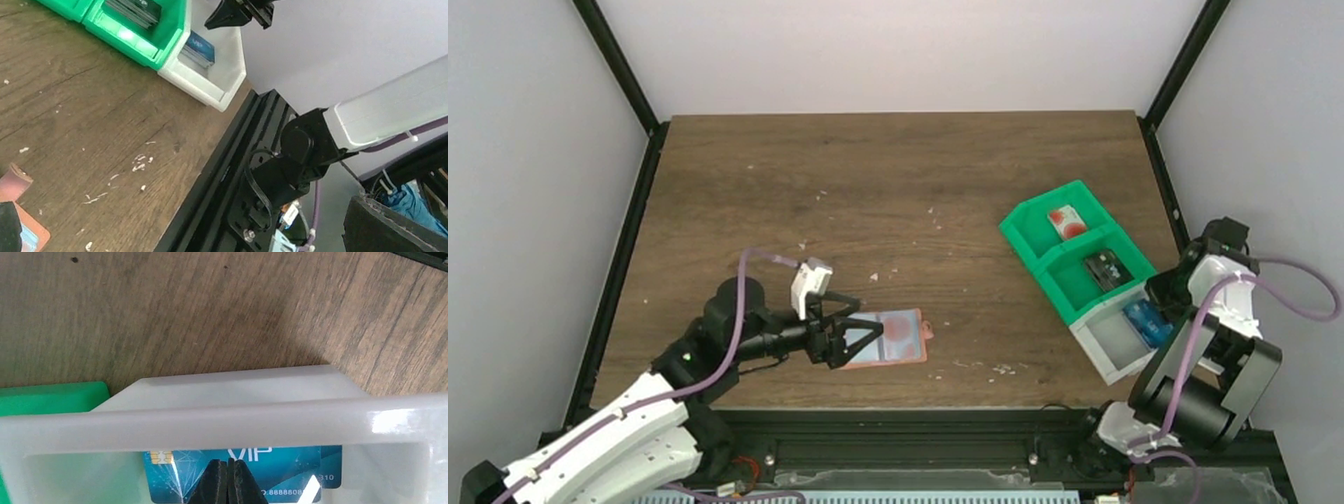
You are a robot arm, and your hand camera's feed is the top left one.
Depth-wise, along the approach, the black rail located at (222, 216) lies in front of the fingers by 25.5 cm.
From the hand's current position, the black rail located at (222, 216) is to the right.
